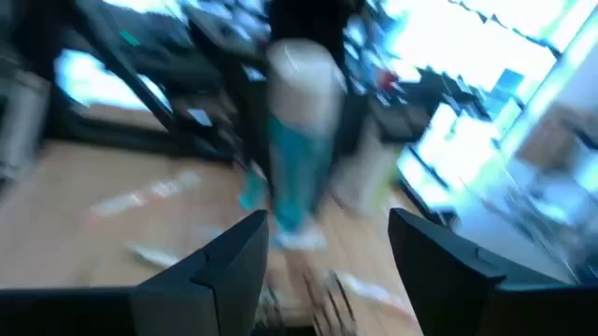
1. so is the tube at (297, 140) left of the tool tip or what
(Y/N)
Y
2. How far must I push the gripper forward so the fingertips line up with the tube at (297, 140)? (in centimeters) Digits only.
1.8
